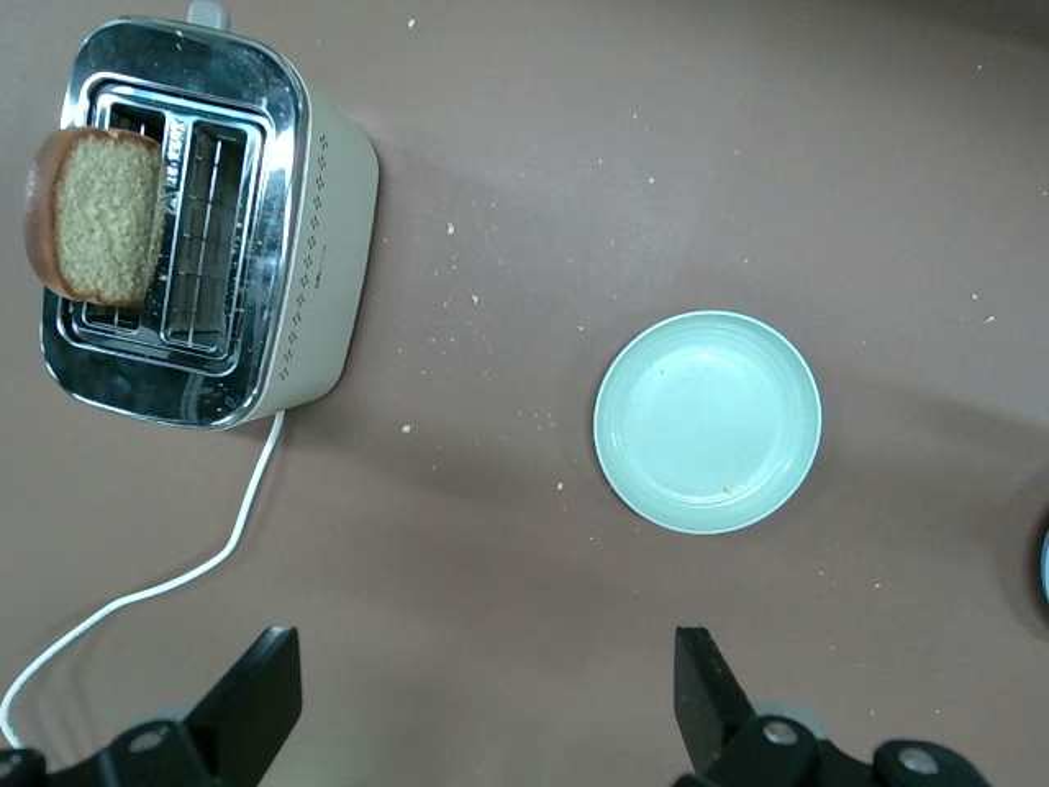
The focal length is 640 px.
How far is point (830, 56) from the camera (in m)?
0.536
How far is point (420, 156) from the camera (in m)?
0.558
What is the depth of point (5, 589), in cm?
62.2
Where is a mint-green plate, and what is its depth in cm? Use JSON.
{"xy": [710, 423], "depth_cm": 57.0}
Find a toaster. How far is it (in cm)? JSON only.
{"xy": [328, 248], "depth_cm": 46.0}
